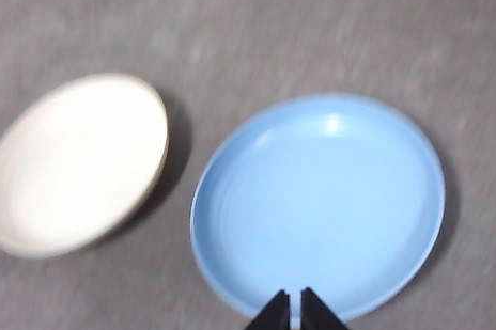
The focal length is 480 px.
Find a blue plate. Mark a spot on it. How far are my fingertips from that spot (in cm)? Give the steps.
Where the fingertips would meet: at (296, 305), depth ~ 12.3 cm
Blue plate: at (319, 197), depth ~ 40.2 cm
Ahead = object depth - fingertip depth = 40.2 - 12.3 = 27.9 cm
Right of the fingertips ~ 2.1 cm
Down from the fingertips ~ -2.3 cm
Straight-line distance = sqrt(ahead**2 + right**2 + down**2) = sqrt(27.9**2 + 2.1**2 + (-2.3)**2) = 28.1 cm
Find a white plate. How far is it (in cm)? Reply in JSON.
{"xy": [76, 163], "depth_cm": 48.6}
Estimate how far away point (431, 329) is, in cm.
32.9
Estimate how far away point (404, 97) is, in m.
0.431
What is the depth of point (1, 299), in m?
0.436
